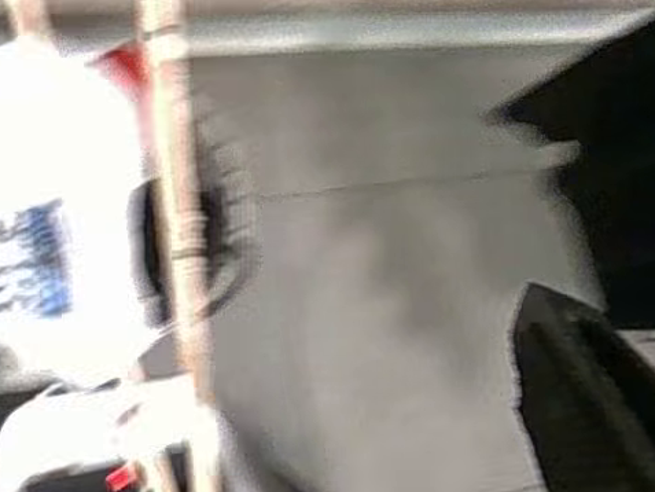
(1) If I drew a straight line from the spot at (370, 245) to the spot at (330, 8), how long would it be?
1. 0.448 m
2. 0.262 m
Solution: 1.
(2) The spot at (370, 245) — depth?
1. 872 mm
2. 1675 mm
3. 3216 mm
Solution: 2.
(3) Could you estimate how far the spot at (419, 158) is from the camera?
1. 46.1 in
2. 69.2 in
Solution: 2.
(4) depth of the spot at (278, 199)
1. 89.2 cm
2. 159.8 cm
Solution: 2.
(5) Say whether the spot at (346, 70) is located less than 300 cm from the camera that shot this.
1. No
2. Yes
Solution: 2.
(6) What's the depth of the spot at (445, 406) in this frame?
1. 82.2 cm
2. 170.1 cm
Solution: 2.
